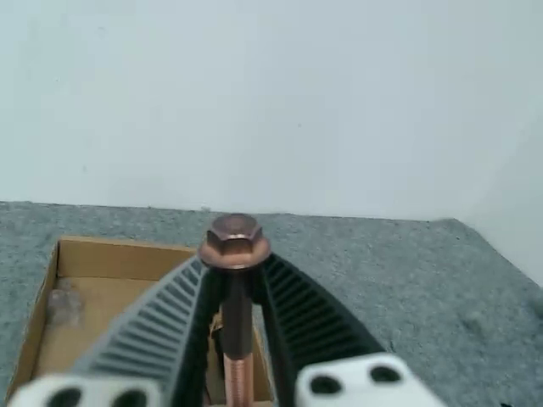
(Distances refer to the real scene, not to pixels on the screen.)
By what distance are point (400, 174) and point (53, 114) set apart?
452 millimetres

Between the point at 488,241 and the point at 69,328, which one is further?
the point at 488,241

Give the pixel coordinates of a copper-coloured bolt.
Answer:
(235, 246)

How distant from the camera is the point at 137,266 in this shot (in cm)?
34.5

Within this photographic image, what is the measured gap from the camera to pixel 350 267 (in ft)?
1.654

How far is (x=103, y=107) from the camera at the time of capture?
0.366 m

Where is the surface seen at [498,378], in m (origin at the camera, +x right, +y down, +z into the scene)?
(0.251, 0.188, 0.420)

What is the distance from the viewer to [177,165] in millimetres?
433

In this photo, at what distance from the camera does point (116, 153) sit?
1.311 ft

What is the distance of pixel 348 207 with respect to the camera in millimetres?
579

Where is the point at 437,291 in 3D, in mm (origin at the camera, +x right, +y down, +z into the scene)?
(226, 114, 519)

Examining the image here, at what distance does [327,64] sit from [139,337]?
394mm

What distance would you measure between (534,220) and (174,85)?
58.7 centimetres

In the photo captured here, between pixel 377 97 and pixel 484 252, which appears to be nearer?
pixel 377 97

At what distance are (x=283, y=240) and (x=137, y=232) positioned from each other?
18.5 centimetres

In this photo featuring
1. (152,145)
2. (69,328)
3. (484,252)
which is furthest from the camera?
(484,252)

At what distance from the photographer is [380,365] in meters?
0.076

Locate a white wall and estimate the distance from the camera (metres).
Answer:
[254, 102], 0.418 metres

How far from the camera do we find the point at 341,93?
1.478ft
